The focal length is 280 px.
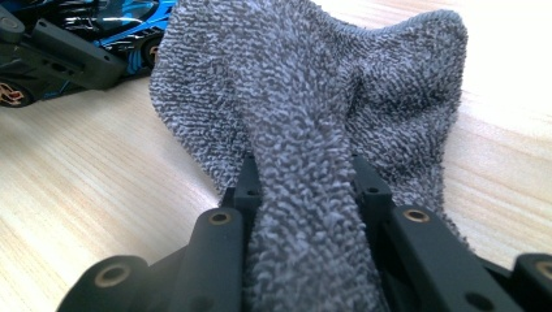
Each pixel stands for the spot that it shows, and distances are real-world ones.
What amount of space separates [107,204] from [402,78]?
131 mm

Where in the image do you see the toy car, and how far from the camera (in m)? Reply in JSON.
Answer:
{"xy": [123, 25], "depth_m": 0.150}

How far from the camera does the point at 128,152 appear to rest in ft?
0.449

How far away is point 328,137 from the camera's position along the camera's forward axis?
0.259 feet

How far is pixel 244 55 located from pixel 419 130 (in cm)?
6.5

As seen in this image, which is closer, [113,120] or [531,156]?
[531,156]

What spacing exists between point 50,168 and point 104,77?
0.053 metres

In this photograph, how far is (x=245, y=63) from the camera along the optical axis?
0.300 feet

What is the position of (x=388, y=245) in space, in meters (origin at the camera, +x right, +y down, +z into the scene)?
(0.027, 0.022, 0.068)

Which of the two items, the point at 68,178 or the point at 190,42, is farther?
the point at 68,178

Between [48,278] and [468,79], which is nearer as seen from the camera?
[48,278]

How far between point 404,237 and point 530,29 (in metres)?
0.164

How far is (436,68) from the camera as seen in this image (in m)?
0.101

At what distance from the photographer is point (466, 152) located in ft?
0.391

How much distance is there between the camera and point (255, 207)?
2.86 inches

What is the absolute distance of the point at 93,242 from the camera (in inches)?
4.56

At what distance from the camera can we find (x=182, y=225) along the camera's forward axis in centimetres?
11.6

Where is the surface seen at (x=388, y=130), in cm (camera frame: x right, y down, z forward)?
(4.0, -0.9, 10.0)
